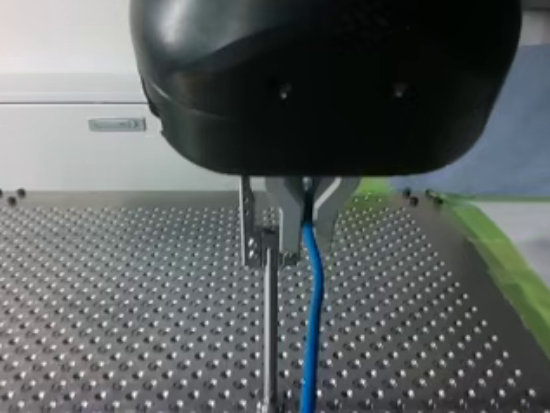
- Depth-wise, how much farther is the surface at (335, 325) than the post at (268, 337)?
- About 0.107 m further away.
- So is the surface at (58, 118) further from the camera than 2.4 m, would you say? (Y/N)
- N
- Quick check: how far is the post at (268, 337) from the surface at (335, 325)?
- About 0.120 m apart.
